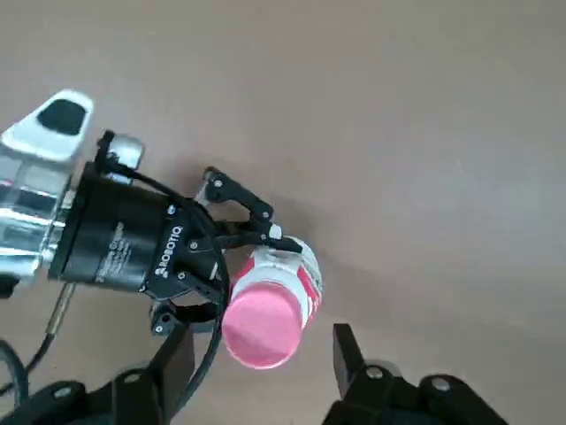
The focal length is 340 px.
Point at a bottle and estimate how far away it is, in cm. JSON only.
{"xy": [276, 296], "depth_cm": 17.8}
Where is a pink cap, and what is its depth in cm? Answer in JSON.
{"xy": [262, 323], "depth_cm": 17.4}
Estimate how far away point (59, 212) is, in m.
0.187
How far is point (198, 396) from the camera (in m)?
0.377
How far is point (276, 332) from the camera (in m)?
0.174
